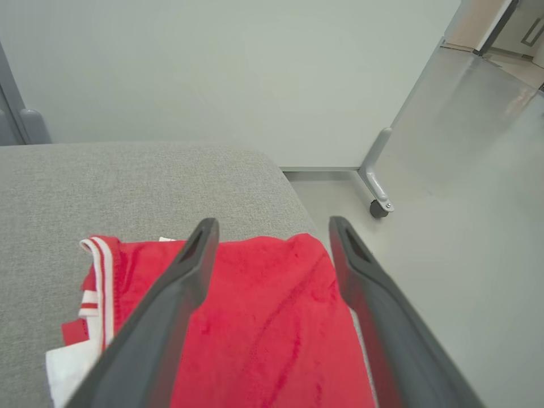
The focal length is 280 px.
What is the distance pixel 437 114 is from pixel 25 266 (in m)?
2.116

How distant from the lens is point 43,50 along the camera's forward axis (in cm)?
50.8

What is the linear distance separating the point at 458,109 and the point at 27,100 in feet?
7.552

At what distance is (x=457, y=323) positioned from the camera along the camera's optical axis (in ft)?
2.660

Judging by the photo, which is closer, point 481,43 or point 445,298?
point 445,298

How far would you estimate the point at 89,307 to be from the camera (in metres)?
0.174

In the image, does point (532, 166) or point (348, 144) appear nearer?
point (348, 144)

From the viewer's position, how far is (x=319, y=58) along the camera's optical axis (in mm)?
682

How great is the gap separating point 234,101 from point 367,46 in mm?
357

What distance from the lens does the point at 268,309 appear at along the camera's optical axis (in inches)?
8.71

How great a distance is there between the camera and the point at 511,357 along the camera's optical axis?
0.767 m

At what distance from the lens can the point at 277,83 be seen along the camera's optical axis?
0.702 metres

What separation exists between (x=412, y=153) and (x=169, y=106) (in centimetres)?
120.6

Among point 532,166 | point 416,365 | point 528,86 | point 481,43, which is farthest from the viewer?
point 481,43

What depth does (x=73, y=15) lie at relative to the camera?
19.04 inches

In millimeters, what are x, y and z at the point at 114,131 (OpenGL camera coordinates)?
(-391, 179, -672)

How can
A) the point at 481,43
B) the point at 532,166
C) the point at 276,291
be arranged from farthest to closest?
the point at 481,43, the point at 532,166, the point at 276,291

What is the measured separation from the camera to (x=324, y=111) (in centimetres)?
80.5

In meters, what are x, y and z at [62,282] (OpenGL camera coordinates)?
(-0.178, -0.067, -0.227)

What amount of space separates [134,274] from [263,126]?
2.134 feet

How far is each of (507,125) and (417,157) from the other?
1.088 meters

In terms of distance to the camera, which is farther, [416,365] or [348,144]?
[348,144]

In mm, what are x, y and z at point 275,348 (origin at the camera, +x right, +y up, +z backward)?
(3, -107, -206)
